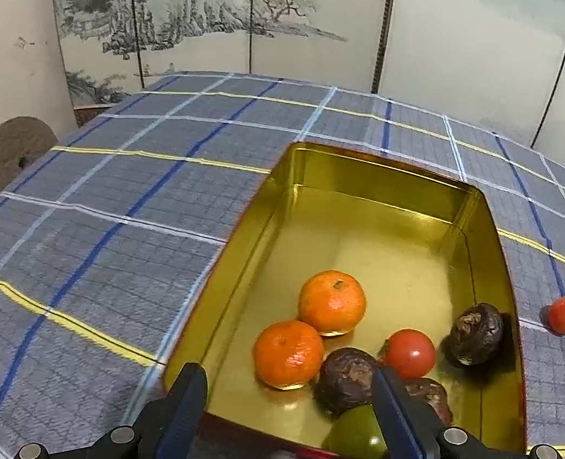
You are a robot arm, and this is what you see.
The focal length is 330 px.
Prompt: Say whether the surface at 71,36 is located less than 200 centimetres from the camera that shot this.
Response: yes

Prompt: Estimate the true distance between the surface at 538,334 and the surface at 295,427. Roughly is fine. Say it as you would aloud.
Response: twenty-one centimetres

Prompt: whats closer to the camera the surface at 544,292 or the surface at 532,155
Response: the surface at 544,292

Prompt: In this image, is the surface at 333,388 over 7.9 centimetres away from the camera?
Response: yes

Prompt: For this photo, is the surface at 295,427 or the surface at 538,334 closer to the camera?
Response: the surface at 295,427

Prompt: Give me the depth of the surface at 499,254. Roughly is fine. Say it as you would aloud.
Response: twenty centimetres

